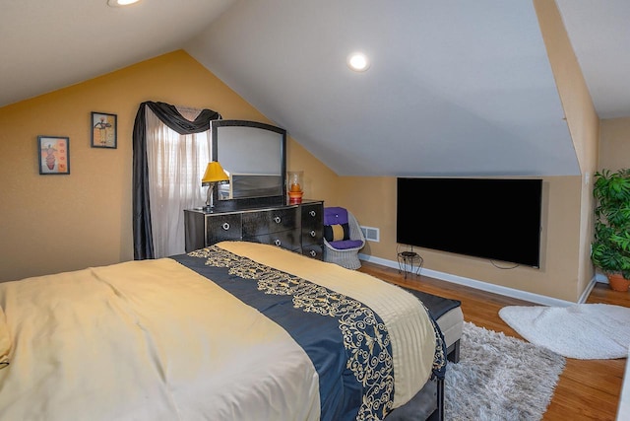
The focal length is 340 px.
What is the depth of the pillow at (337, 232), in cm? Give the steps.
Edge pixels: (323, 232), (349, 232)
Actual span ≈ 36.4 cm
Apparent span = 349 - 323 = 26 px
Depth = focal length × actual span / apparent span = 340 × 36.4 / 26 = 476.0 cm
